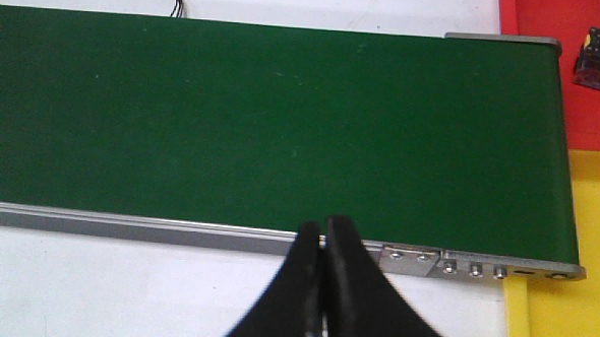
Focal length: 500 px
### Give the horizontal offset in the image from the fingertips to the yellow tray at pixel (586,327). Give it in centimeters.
right 17 centimeters

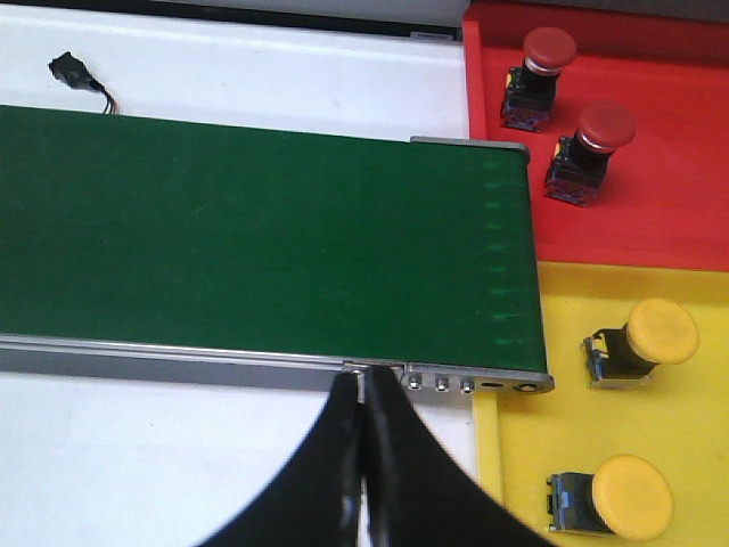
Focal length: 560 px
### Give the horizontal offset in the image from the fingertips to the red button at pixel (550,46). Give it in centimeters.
right 13 centimeters

